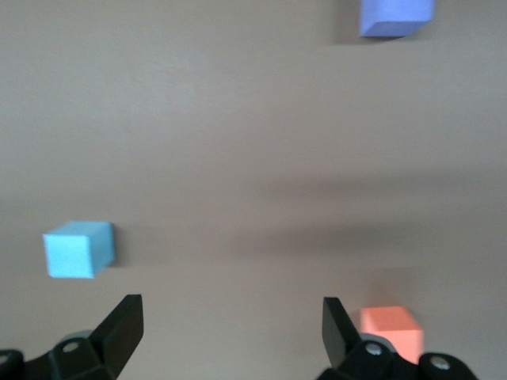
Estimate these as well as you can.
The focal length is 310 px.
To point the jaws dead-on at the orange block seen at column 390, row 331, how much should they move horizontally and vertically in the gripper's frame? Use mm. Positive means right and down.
[202, 165]
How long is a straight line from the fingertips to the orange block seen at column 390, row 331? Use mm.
355
